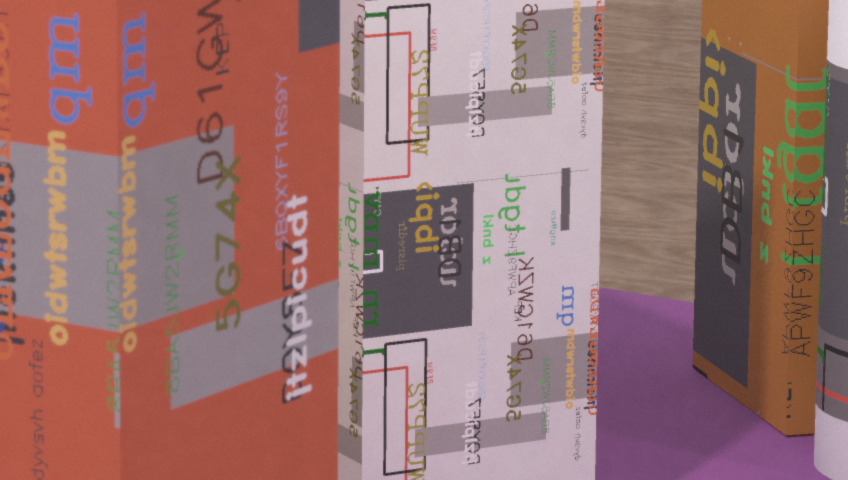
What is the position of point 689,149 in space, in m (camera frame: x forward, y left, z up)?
(3.276, -0.225, 0.077)

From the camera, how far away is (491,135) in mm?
819

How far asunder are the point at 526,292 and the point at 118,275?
34.2 cm

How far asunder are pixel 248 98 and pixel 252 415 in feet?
0.144

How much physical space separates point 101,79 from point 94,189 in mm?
14

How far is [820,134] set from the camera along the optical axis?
3.014ft

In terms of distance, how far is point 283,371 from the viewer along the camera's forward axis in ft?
1.738

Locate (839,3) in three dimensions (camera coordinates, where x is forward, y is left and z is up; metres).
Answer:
(0.878, -0.094, 0.054)

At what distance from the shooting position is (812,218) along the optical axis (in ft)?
3.028

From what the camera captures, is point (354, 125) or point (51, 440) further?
point (354, 125)

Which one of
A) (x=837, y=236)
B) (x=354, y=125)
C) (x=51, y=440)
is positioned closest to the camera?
(x=51, y=440)

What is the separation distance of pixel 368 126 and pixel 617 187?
2511 millimetres

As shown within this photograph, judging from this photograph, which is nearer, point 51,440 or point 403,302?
point 51,440

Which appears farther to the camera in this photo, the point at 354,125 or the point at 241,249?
the point at 354,125

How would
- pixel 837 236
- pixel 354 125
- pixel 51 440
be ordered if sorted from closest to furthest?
pixel 51 440 < pixel 354 125 < pixel 837 236

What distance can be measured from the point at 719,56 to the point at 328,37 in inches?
17.51

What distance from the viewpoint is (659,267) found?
3.308m

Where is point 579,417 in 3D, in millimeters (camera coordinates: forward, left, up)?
(844, -34, -39)

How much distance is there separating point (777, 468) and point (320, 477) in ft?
1.247

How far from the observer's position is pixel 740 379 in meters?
0.962

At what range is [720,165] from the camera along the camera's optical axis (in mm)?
968

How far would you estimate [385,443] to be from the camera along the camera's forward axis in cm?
82.2

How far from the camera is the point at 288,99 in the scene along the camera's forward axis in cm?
52.2
